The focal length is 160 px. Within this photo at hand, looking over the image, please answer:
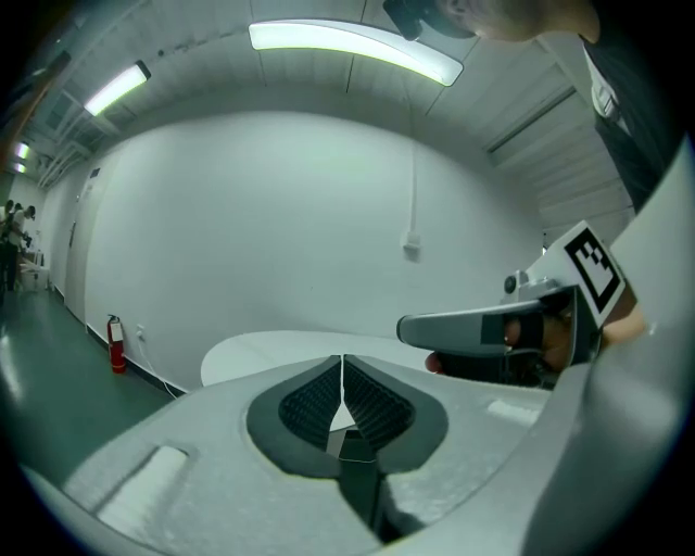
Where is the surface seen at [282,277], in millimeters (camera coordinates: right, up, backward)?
(-336, -9, -833)

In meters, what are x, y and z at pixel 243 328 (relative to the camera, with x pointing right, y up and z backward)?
(-0.565, -0.291, -0.793)

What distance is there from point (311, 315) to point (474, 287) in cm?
112.2

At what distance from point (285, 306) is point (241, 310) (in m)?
0.250

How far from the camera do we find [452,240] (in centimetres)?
98.5

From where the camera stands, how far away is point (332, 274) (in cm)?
86.8

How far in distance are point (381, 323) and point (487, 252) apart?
3.296 ft

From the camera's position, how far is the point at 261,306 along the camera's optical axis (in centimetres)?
81.2

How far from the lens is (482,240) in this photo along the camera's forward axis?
3.385 feet

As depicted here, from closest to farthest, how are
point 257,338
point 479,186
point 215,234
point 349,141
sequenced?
point 257,338 → point 215,234 → point 349,141 → point 479,186

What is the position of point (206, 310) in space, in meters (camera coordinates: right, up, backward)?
(-0.801, -0.198, -0.764)

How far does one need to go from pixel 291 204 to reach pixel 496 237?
5.151 feet

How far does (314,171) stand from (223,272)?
0.785m

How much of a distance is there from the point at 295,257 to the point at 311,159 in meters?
0.624

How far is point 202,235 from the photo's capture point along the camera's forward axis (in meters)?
0.768

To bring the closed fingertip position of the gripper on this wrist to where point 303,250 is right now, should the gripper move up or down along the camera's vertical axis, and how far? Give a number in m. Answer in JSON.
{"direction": "up", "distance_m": 0.189}

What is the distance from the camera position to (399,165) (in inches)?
37.29

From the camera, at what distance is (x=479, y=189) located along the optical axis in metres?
1.053

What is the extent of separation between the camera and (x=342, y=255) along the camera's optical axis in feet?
2.881

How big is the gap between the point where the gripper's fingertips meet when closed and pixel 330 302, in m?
0.763

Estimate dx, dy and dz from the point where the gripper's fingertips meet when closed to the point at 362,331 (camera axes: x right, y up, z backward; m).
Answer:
(0.079, -0.259, -0.770)

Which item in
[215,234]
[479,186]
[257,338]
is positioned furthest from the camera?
[479,186]

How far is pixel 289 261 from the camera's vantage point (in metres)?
0.839

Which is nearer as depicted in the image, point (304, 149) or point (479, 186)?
point (304, 149)

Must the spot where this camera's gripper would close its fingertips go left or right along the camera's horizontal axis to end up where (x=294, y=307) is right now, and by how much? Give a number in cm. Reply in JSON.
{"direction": "left", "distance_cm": 28.1}

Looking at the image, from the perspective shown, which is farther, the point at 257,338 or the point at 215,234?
the point at 215,234
